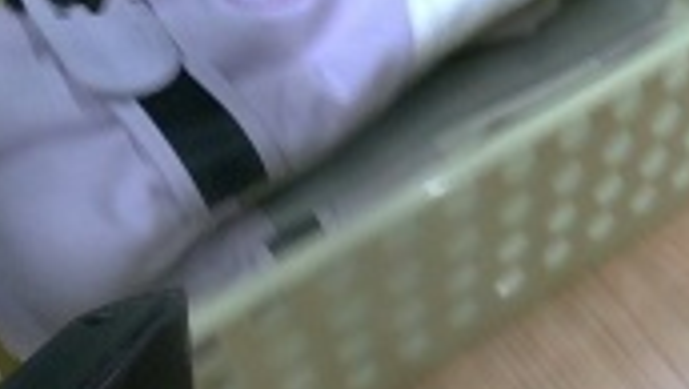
Q: Camera distance of the basket located at column 490, row 226? Tell me briefly.
A: Approximately 19.1 centimeters.
Q: Work out how far the spot at column 134, row 102 is from the camera's viewpoint. Tell me briefly.
A: Depth: 21.0 centimeters.
Q: Straight-line distance, the spot at column 342, row 130 to the basket located at column 490, row 226? Tell me briefly.
A: Roughly 4.7 centimeters in a straight line.
